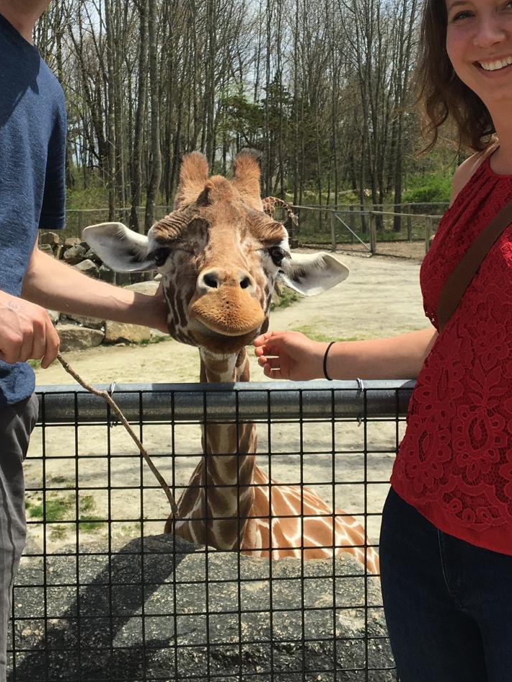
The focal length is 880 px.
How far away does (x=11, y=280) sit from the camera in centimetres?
188

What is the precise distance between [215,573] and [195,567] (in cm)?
7

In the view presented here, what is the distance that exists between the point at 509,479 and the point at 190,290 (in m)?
1.83

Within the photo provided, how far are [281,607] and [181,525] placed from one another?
5.06ft

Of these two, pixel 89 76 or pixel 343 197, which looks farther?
pixel 343 197

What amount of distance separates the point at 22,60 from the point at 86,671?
5.70 feet

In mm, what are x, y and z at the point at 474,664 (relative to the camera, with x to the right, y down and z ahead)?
(379, 555, 1592)

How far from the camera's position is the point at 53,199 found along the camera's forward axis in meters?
2.32

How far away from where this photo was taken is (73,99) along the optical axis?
89.4 ft

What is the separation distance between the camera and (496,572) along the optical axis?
147 centimetres

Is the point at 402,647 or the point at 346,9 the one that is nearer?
the point at 402,647

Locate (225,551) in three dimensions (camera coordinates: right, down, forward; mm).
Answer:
(-103, 707, 3088)

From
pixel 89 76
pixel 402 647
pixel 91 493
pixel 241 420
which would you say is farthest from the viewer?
pixel 89 76

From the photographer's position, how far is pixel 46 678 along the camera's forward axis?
2513mm

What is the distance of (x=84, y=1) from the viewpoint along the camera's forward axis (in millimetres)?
19547

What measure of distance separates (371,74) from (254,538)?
29754 mm

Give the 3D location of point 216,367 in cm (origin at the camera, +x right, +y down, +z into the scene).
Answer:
(-15, 9, 333)

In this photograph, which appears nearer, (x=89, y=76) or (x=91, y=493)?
(x=91, y=493)

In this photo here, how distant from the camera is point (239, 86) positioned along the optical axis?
29.8 meters

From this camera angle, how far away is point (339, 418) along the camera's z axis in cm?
224

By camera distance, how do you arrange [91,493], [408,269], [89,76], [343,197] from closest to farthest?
[91,493] → [408,269] → [89,76] → [343,197]

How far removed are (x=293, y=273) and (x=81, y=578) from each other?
1.39 metres

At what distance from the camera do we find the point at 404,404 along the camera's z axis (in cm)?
214
